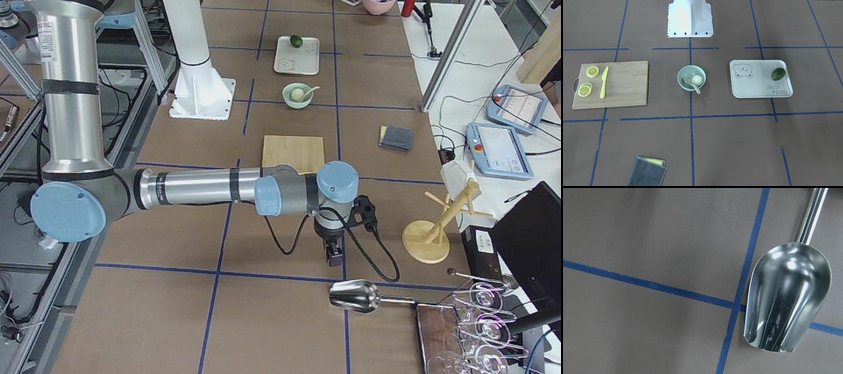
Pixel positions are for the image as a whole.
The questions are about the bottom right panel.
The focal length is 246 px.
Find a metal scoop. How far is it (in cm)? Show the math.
Pixel: (787, 295)
Edge pixels: (771, 249), (830, 276)
Size in pixels = sqrt((830 - 771)**2 + (276 - 249)**2) = 65 px
Actual size ~ 8.0 cm
Distance from the camera = focal length * actual size / size in pixels = 246 * 8.0 / 65 = 30.3 cm
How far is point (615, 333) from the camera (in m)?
0.352
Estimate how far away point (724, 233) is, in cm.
35.2
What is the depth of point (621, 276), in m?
0.354
